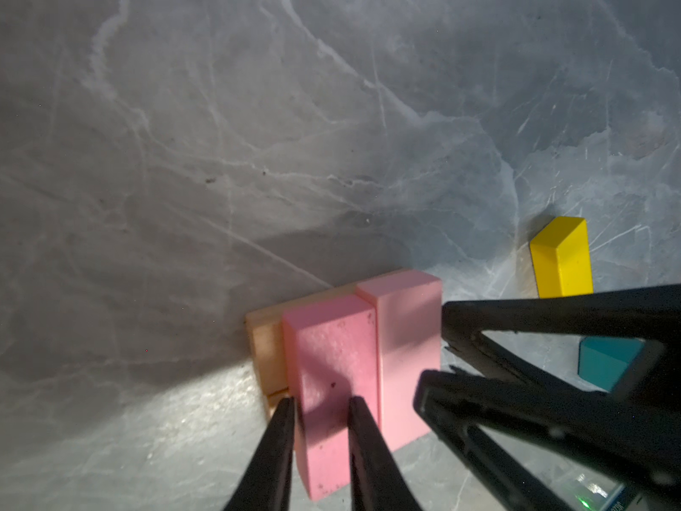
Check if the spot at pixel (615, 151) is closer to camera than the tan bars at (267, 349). Nope.
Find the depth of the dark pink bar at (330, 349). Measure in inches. Maybe 3.6 in.
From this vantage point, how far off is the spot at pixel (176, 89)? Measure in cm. Somewhere near 8.2 cm.
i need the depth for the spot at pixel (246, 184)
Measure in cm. 9.7 cm from the camera.
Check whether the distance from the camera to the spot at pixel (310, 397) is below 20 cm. Yep.
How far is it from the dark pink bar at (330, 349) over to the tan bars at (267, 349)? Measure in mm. Best guess: 23 mm.
